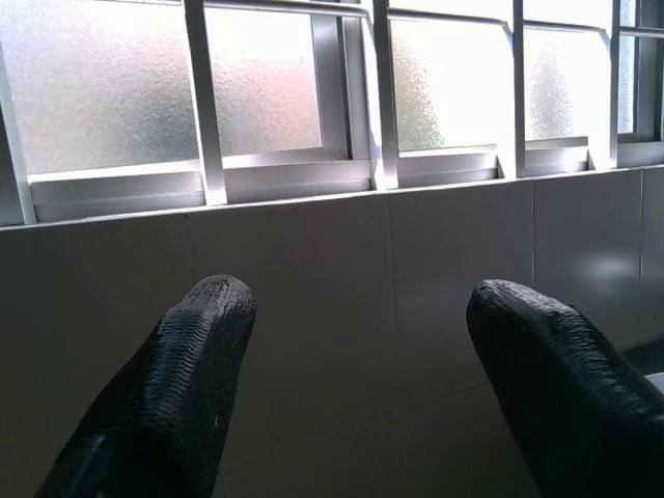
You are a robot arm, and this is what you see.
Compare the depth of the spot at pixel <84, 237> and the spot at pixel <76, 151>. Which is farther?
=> The spot at pixel <76, 151>.
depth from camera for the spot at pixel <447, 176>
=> Approx. 0.520 meters.
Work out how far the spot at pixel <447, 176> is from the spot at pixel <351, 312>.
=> Approx. 0.224 meters.
